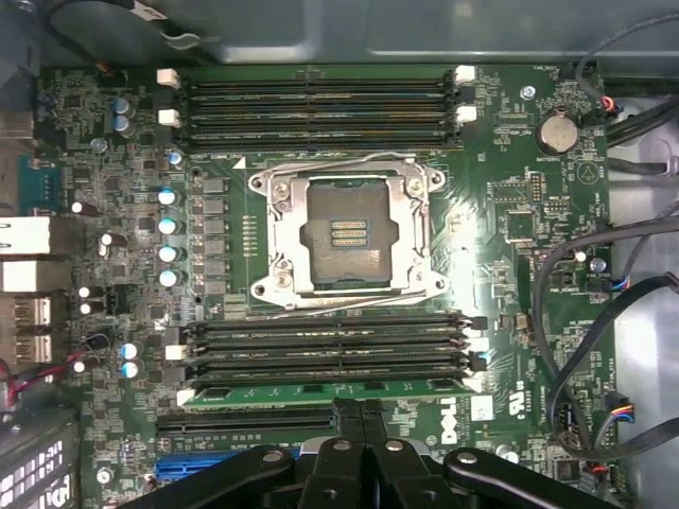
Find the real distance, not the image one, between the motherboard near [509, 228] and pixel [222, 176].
about 15.6 centimeters

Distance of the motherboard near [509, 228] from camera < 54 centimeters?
yes

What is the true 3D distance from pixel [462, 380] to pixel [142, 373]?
about 16.4 centimeters

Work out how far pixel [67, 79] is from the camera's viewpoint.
about 21.8 centimeters

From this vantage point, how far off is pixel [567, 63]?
about 22.7 centimeters

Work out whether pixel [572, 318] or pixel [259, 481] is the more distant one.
pixel [572, 318]

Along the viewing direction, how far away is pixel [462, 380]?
about 21.0 centimeters

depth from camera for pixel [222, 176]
about 21.9 centimeters

